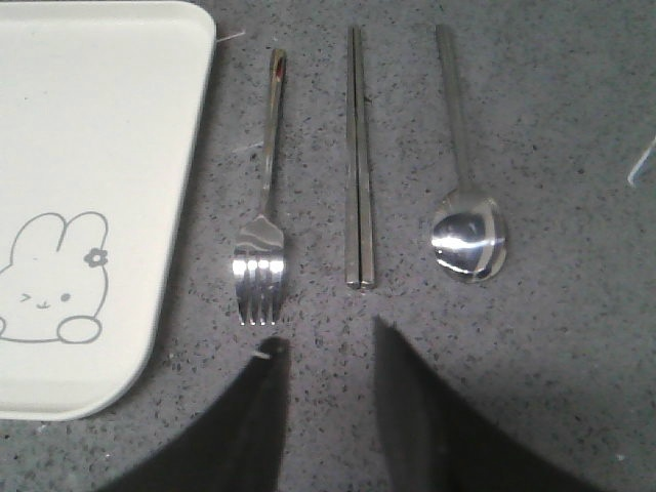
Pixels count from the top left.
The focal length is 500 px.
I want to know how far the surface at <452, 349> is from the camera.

8.9 inches

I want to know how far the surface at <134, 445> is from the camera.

8.3 inches

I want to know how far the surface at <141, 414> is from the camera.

8.6 inches

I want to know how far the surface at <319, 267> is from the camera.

9.8 inches

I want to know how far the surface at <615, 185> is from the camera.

10.5 inches

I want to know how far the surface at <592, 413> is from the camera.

8.3 inches

